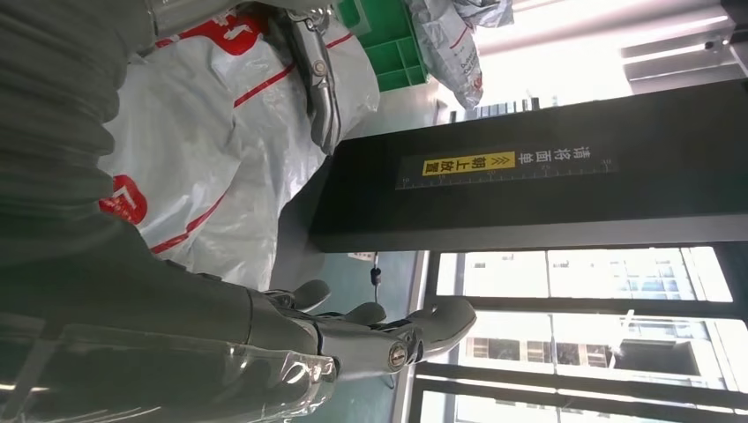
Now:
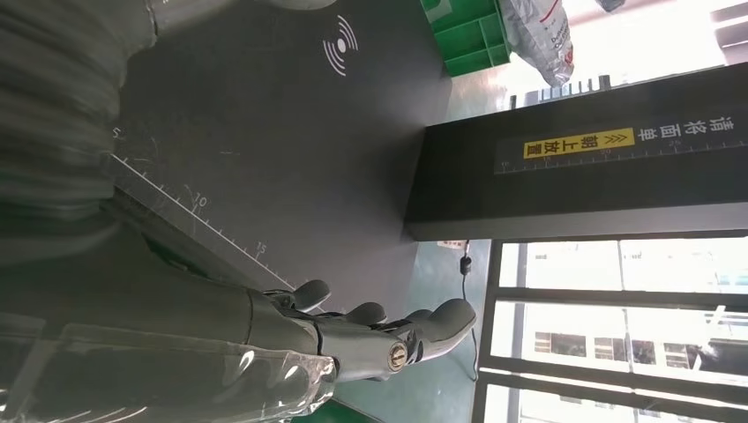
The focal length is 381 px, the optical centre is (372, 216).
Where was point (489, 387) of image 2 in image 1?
[425, 393]
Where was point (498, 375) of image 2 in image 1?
[435, 382]
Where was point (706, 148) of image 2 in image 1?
[569, 173]
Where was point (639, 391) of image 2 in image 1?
[562, 391]
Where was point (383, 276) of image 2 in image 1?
hidden
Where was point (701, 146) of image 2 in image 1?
[565, 171]
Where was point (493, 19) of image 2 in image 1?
[409, 42]
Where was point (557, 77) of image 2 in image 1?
[468, 100]
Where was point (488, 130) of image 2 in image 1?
[394, 147]
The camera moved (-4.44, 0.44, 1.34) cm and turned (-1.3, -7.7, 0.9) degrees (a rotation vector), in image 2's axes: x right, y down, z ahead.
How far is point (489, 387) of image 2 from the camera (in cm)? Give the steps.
Match in image 1: (425, 393)
Lens distortion: small
Without the rotation = (425, 393) rotated by (1.3, 7.7, -0.9) degrees = (480, 386)
Parallax in x = 480 − 489 = -9 px, too small to triangulate
Estimated depth ≈ 271.1 cm
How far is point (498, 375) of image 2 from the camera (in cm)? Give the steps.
Match in image 1: (435, 382)
Lens distortion: small
Without the rotation = (435, 382) rotated by (1.3, 7.7, -0.9) degrees = (491, 376)
Parallax in x = 491 − 498 = -7 px, too small to triangulate
Estimated depth ≈ 268.1 cm
